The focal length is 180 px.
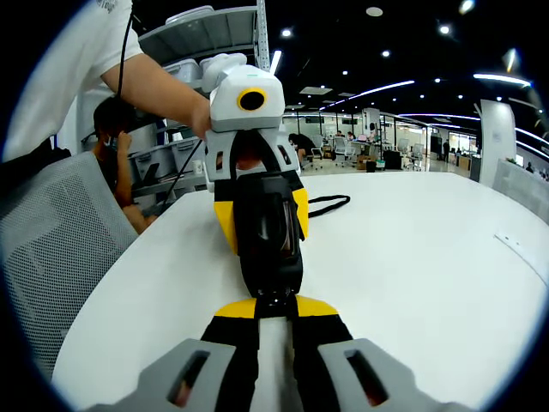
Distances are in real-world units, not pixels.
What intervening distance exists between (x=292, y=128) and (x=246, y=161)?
5.566 metres

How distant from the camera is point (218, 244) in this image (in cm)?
20.8

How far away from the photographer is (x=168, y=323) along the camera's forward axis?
0.100 metres

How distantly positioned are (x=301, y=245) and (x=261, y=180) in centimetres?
9.5

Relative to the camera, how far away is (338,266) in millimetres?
154

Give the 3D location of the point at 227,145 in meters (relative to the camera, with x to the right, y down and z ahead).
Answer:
(-0.050, -0.068, 0.172)

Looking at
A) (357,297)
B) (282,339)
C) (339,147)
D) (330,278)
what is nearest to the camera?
(282,339)

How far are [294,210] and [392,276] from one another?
0.348ft

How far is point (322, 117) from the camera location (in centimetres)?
496.0

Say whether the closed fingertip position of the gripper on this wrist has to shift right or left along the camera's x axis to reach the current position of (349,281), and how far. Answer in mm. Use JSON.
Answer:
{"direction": "right", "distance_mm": 56}

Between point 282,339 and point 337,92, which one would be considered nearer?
point 282,339

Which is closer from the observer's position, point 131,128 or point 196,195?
point 196,195

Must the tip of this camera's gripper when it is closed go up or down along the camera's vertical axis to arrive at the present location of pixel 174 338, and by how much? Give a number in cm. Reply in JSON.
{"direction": "down", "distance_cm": 2.6}

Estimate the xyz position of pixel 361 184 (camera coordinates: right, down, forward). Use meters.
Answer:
(0.205, -0.068, 0.405)

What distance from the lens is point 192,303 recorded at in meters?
0.122

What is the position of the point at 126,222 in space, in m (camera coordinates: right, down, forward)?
(-0.261, 0.019, 0.234)

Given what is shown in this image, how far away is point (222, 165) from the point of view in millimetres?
166

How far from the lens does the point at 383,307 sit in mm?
102

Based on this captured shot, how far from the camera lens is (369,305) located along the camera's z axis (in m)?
0.107

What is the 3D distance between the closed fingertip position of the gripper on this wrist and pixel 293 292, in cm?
1.3

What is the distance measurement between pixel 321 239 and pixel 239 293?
109mm

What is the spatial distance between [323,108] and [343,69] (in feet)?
6.078

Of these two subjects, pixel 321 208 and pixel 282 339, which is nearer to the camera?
pixel 282 339

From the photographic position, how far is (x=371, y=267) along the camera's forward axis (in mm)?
145

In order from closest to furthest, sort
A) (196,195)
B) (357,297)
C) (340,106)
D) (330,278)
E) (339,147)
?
(357,297), (330,278), (196,195), (339,147), (340,106)

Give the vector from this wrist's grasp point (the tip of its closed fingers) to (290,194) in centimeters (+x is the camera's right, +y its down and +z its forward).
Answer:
(0.5, -7.4, 0.1)

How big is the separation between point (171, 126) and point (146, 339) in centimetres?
235.4
